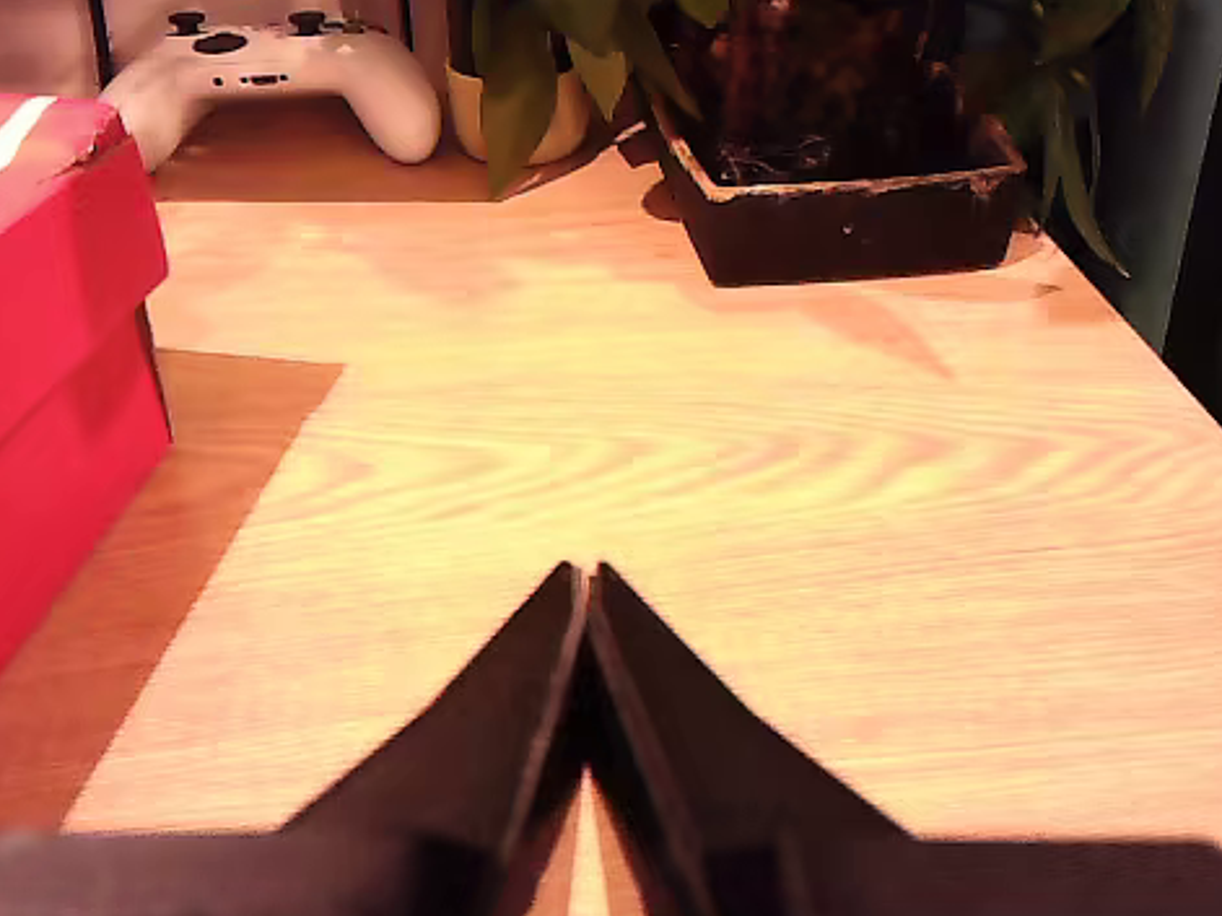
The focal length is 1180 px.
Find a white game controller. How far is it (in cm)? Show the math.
Pixel: (201, 68)
Opposite edges: (102, 93), (429, 84)
Span in pixels = √((429 − 102)² + (93 − 84)²) = 327 px
Actual span ≈ 14.7 cm
Depth = focal length × actual span / span in pixels = 1180 × 14.7 / 327 = 53.0 cm
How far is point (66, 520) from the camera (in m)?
0.316
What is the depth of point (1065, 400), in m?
0.385
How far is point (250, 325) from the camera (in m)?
0.436
